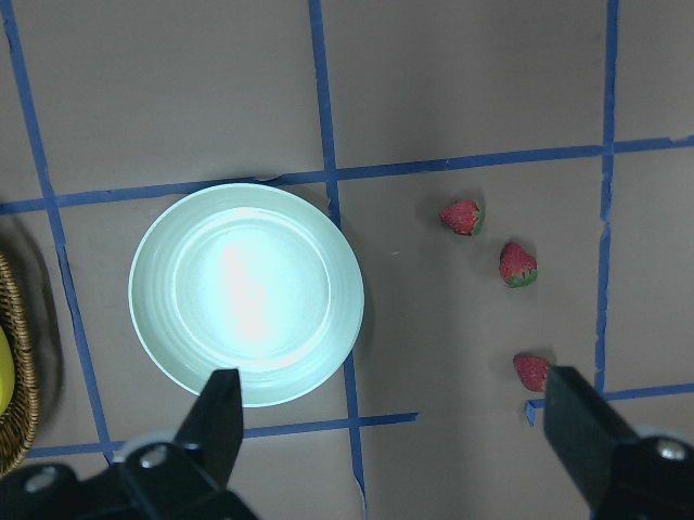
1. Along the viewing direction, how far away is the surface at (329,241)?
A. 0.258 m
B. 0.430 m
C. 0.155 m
B
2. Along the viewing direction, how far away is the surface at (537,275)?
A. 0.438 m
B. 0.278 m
A
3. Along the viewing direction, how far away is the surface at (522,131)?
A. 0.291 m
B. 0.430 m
B
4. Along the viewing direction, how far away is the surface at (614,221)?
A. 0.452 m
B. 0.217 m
A
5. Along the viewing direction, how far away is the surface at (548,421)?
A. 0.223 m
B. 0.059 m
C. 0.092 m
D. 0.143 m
D
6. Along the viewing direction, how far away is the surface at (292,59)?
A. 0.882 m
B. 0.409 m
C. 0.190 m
B
